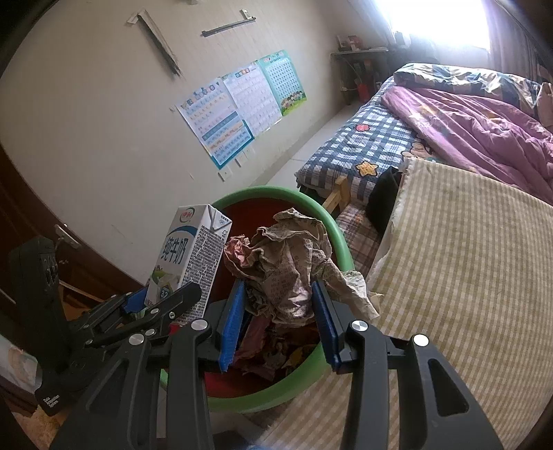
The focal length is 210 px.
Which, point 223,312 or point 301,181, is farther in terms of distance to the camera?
point 301,181

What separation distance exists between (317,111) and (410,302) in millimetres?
2267

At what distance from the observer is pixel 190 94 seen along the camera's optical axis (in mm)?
1063

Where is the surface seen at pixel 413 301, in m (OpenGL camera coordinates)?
(0.130, -0.065, -0.163)

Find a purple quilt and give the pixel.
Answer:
[484,125]

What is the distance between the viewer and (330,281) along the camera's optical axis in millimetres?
122

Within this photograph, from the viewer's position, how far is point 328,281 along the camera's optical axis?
0.122m

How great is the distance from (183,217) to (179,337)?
0.468ft

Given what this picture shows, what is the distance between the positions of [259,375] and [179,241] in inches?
9.59

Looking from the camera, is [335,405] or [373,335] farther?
[335,405]

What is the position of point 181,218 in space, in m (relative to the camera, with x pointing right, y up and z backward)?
(-0.091, 0.014, -0.188)

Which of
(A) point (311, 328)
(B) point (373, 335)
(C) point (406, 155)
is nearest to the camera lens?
(B) point (373, 335)

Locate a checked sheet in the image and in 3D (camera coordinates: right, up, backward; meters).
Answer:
[366,145], at (0.406, 0.394, -0.841)

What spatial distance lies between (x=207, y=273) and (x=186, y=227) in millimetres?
46

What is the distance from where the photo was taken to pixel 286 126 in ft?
5.713

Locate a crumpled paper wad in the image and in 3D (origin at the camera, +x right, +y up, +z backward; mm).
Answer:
[290, 256], at (8, -13, -115)

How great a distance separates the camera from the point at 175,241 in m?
0.178

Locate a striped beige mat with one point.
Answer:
(467, 277)

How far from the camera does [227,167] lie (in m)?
1.482

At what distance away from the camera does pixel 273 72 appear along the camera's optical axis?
4.653ft

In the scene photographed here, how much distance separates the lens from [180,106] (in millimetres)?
1057
